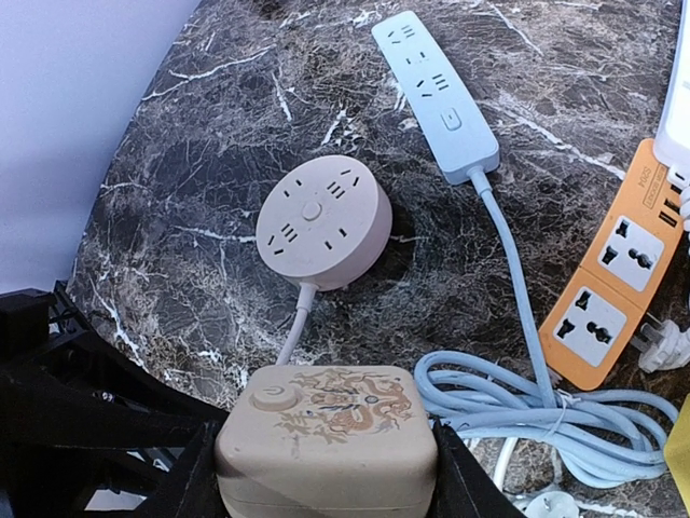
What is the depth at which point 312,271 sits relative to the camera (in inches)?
9.60

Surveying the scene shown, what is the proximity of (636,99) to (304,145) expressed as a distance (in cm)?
28.8

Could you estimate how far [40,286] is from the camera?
1.615 feet

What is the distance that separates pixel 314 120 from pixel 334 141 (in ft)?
0.123

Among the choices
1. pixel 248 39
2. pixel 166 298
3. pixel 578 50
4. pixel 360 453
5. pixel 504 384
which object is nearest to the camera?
pixel 360 453

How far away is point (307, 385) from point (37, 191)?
59.7cm

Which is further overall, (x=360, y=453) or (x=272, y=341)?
(x=272, y=341)

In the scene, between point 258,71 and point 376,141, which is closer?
point 376,141

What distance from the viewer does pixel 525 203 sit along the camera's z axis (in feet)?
0.743

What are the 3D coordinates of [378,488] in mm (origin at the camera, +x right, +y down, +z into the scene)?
(10, 53, 74)

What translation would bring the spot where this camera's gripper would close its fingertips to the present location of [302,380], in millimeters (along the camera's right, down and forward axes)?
(-10, -15, 15)

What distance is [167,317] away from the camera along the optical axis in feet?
1.189

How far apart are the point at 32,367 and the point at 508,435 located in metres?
0.207

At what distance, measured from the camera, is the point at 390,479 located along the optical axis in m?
0.074

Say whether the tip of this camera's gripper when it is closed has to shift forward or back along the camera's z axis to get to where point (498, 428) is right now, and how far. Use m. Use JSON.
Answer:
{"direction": "forward", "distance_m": 0.073}

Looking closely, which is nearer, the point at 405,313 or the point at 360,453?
the point at 360,453

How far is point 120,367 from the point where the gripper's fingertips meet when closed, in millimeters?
88

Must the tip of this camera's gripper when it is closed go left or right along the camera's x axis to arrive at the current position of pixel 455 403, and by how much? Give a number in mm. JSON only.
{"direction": "right", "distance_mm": 68}

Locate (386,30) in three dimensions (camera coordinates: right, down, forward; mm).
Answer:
(45, -202, 281)

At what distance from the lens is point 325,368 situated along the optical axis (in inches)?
4.54

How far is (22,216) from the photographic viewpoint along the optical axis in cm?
43.8

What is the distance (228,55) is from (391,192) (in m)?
0.332

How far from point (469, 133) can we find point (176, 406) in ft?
0.755

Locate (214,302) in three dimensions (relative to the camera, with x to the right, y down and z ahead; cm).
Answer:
(-11.4, 4.0, 33.5)

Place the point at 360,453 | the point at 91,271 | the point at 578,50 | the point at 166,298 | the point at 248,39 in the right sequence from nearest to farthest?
the point at 360,453
the point at 578,50
the point at 166,298
the point at 248,39
the point at 91,271

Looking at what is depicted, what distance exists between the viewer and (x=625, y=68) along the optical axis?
0.665 ft

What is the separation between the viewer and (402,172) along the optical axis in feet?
0.902
